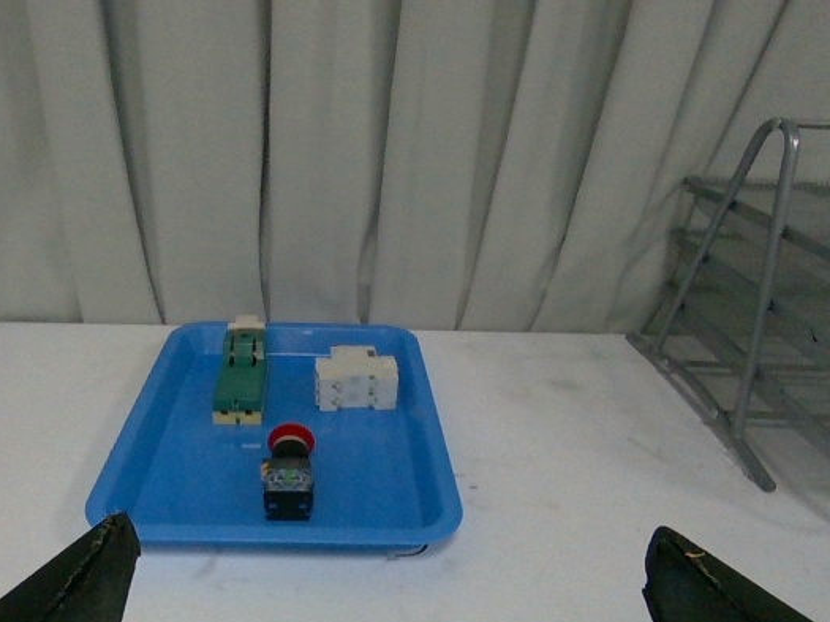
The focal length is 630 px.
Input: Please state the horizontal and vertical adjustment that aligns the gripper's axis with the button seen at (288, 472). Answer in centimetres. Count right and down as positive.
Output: -3.4, 21.5
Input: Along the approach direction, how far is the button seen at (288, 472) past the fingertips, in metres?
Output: 0.294
